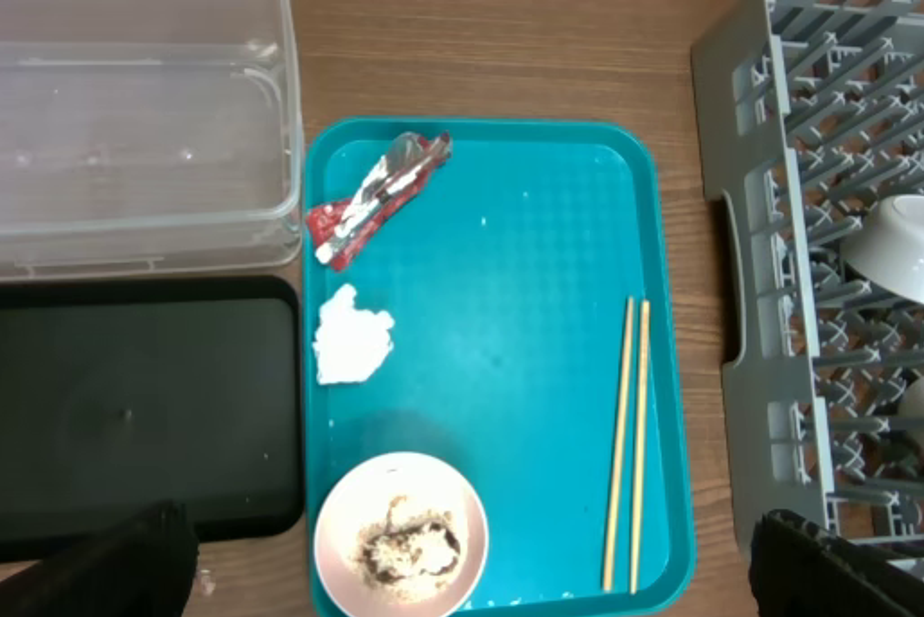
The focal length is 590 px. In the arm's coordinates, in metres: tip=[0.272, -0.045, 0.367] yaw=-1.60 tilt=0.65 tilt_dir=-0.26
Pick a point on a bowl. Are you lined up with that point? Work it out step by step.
Bowl: at (408, 475)
Going straight down, the gripper lands at: (392, 452)
Gap right in the image ~ 0.013 m
Gap up in the image ~ -0.017 m
Image right, in the arm's axes = (cos(yaw), sin(yaw)) = (cos(-1.60), sin(-1.60)) = (-0.029, -1.000)
Image up, in the arm's axes = (-sin(yaw), cos(yaw)) = (1.000, -0.029)
Move = gap right * image right + gap up * image up = 0.013 * (-0.029, -1.000) + (-0.017) * (1.000, -0.029) = (-0.017, -0.013) m
Goal = tip + move = (0.272, -0.045) + (-0.017, -0.013) = (0.255, -0.058) m
Distance to move = sqrt((-0.017)**2 + (-0.013)**2) = 0.021 m
Lined up (within 0.02 m)? 0.021 >= 0.02, so no
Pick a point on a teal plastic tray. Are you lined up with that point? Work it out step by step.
Teal plastic tray: at (504, 267)
Going straight down, the gripper lands at: (392, 452)
Gap right in the image ~ 0.090 m
Gap up in the image ~ 0.154 m
Image right, in the arm's axes = (cos(yaw), sin(yaw)) = (cos(-1.60), sin(-1.60)) = (-0.029, -1.000)
Image up, in the arm's axes = (-sin(yaw), cos(yaw)) = (1.000, -0.029)
Move = gap right * image right + gap up * image up = 0.090 * (-0.029, -1.000) + 0.154 * (1.000, -0.029) = (0.151, -0.094) m
Goal = tip + move = (0.272, -0.045) + (0.151, -0.094) = (0.423, -0.139) m
Distance to move = sqrt(0.151**2 + (-0.094)**2) = 0.178 m
Lined up (within 0.02 m)? 0.178 >= 0.02, so no
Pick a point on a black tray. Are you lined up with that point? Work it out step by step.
Black tray: at (101, 394)
Going straight down, the gripper lands at: (392, 452)
Gap right in the image ~ -0.215 m
Gap up in the image ~ 0.039 m
Image right, in the arm's axes = (cos(yaw), sin(yaw)) = (cos(-1.60), sin(-1.60)) = (-0.029, -1.000)
Image up, in the arm's axes = (-sin(yaw), cos(yaw)) = (1.000, -0.029)
Move = gap right * image right + gap up * image up = -0.215 * (-0.029, -1.000) + 0.039 * (1.000, -0.029) = (0.045, 0.214) m
Goal = tip + move = (0.272, -0.045) + (0.045, 0.214) = (0.317, 0.169) m
Distance to move = sqrt(0.045**2 + 0.214**2) = 0.219 m
Lined up (within 0.02 m)? 0.219 >= 0.02, so no
